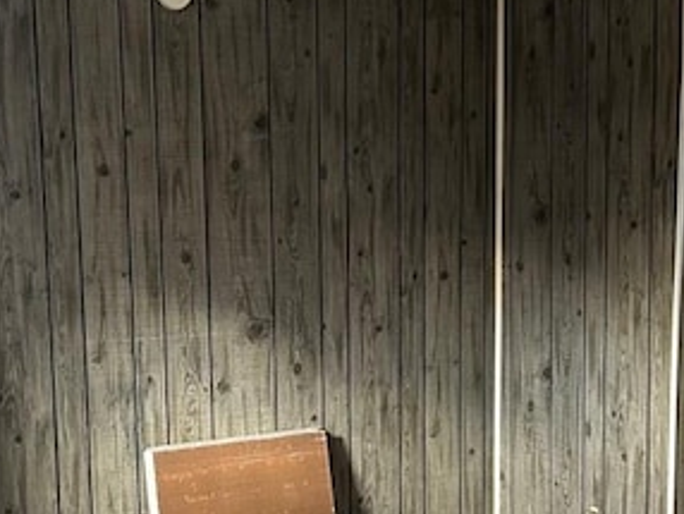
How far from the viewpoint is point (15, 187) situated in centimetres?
342

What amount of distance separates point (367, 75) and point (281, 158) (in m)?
0.42

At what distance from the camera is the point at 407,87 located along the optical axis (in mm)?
3974

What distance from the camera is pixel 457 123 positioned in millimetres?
4062

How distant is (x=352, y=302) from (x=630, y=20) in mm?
1257

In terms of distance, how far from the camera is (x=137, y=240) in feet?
11.8

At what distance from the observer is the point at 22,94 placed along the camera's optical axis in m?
3.41

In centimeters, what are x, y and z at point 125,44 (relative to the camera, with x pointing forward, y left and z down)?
(354, 65, -64)

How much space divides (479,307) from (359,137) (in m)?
0.77

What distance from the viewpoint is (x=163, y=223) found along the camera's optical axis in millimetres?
3621

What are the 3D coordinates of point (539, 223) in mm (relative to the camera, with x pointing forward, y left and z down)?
(3967, -671, -111)

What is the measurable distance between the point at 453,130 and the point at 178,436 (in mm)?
1409

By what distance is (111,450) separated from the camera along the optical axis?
3595mm

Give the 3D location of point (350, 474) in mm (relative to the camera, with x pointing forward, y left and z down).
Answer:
(3979, -29, 755)

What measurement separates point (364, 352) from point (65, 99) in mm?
1296

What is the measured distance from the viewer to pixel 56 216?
3.47 metres

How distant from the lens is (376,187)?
3.94 meters
